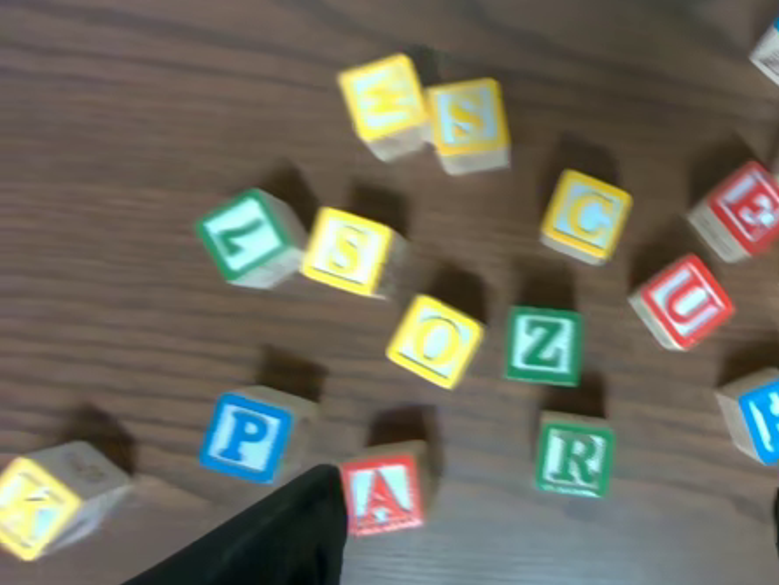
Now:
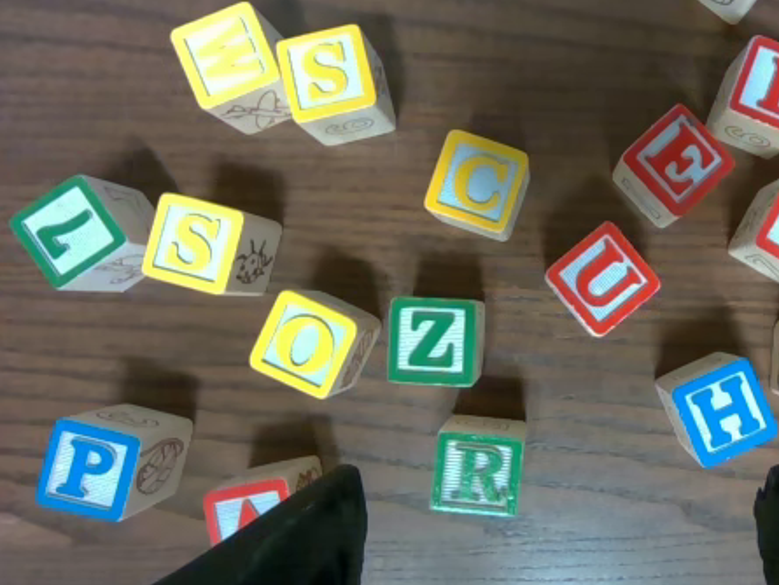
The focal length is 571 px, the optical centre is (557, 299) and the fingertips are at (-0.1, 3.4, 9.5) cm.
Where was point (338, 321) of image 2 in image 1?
[465, 324]
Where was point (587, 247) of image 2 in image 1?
[674, 274]
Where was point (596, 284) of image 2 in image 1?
[680, 305]
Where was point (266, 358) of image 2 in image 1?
[403, 351]
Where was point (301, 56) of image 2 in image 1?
[447, 102]
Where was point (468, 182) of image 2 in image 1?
[580, 215]
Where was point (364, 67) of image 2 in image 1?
[499, 115]
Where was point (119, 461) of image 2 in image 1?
[272, 432]
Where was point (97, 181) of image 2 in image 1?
[266, 194]
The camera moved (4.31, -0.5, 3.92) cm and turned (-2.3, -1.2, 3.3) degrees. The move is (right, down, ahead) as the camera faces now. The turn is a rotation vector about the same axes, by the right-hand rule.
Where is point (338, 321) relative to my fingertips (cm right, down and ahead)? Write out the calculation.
Match in image 1: (465, 324)
Lens distortion: small
Corrected for the turn = (465, 324) rotated by (2.3, 1.2, -3.3) degrees = (478, 306)
Shift in x = 478 - 338 = 140 px
Pixels from centre = 478 - 557 = -79 px
Depth = (focal length * move right - pixels from centre * move ahead) / shift = (571 * 4.31 - (-79) * 3.92) / 140 = (2461.01 - (-309.68)) / 140 = 2770.69 / 140 = 19.8 cm
Right of the camera = (x - centre x) * depth / focal length = (338 - 557) * 19.8 / 571 = -7.6 cm
Down from the camera = (y - centre y) * depth / focal length = (321 - 299) * 19.8 / 571 = 0.8 cm
From the fingertips = (right, down, depth) - fingertips = (-7.6, 0.8, 19.8) - (-0.1, 3.4, 9.5) = (-7.5, -2.6, 10.3) cm
Between the fingers? no
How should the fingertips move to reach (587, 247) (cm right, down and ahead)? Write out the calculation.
Match in image 1: (674, 274)
Lens distortion: small
Corrected for the turn = (674, 274) rotated by (2.3, 1.2, -3.3) degrees = (685, 244)
Shift in x = 685 - 587 = 98 px
Pixels from centre = 685 - 557 = 128 px
Depth = (focal length * move right - pixels from centre * move ahead) / shift = (571 * 4.31 - 128 * 3.92) / 98 = (2461.01 - 501.76) / 98 = 1959.25 / 98 = 20.0 cm
Right of the camera = (x - centre x) * depth / focal length = (587 - 557) * 20.0 / 571 = 1.1 cm
Down from the camera = (y - centre y) * depth / focal length = (247 - 299) * 20.0 / 571 = -1.8 cm
From the fingertips = (right, down, depth) - fingertips = (1.1, -1.8, 20.0) - (-0.1, 3.4, 9.5) = (1.2, -5.2, 10.5) cm
Between the fingers? no
